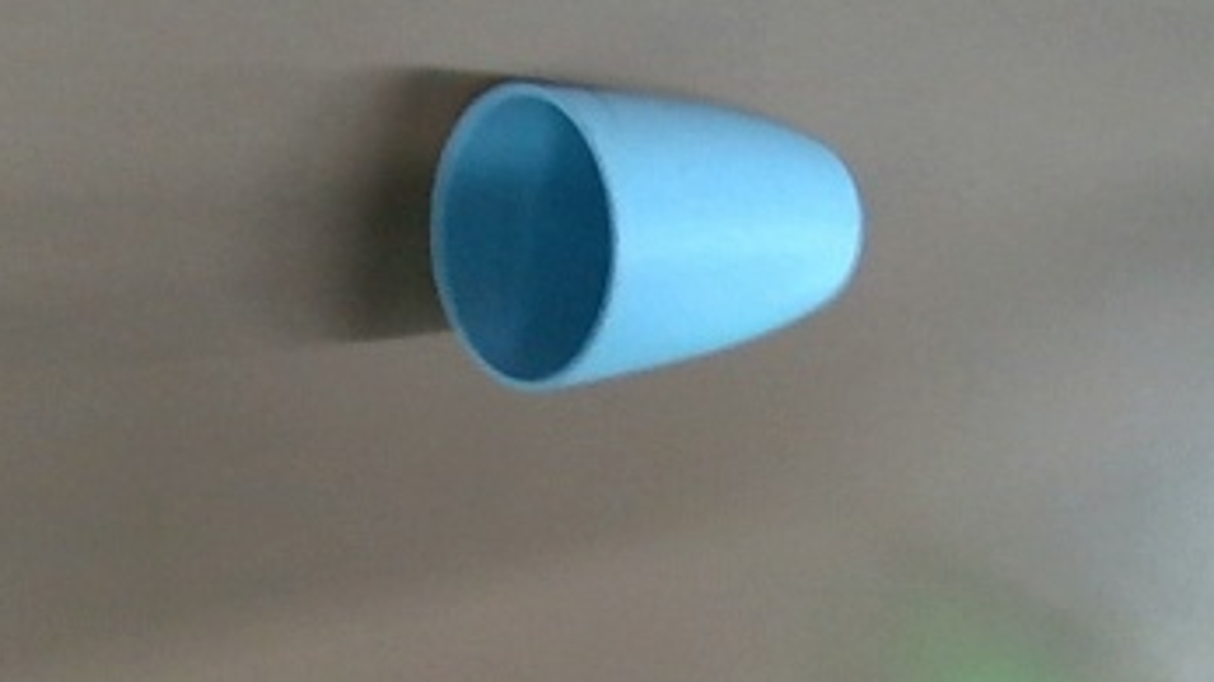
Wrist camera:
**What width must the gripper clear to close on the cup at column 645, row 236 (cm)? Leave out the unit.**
7.1

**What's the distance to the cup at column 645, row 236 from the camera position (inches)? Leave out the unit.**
12.8

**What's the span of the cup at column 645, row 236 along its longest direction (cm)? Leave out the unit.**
12.2

